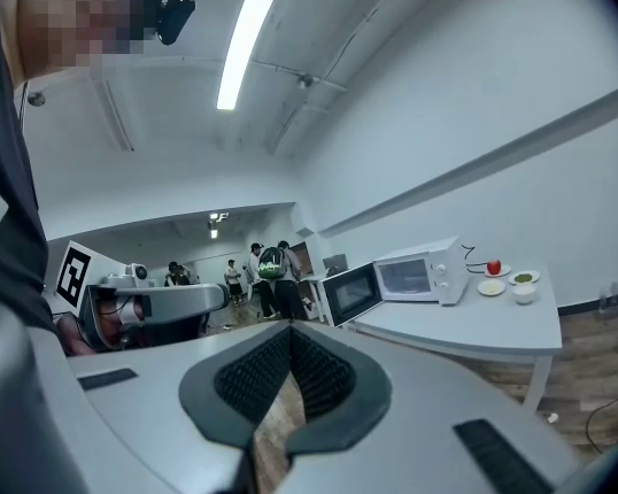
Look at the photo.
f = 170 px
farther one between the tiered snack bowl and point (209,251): Not in this picture
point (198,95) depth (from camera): 5.0 ft
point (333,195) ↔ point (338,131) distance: 3.1 ft
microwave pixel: (418,275)
